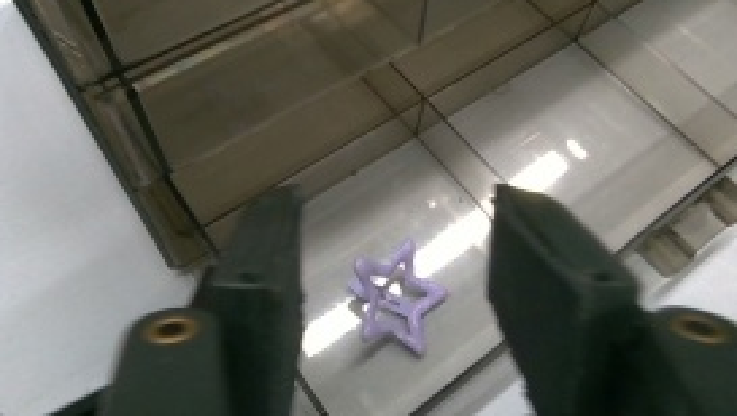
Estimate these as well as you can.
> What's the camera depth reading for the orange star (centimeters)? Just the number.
Can't see any orange star.
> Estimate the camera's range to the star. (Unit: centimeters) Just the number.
16.0
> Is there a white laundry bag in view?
Nope.
